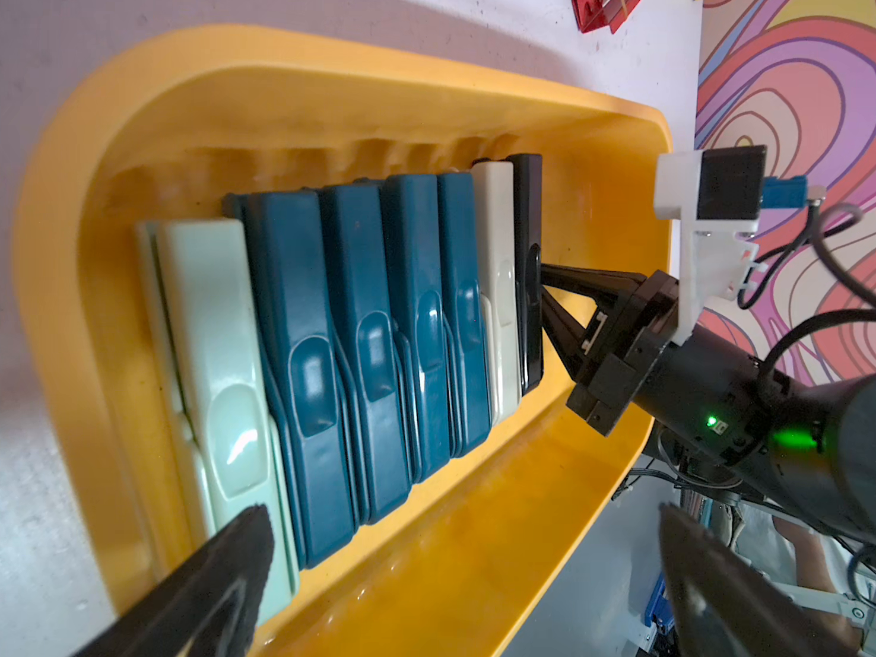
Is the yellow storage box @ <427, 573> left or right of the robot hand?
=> left
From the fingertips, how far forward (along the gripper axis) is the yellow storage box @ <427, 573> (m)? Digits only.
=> 0.073
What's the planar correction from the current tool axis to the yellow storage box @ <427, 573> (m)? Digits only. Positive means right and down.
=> [-0.017, 0.138]
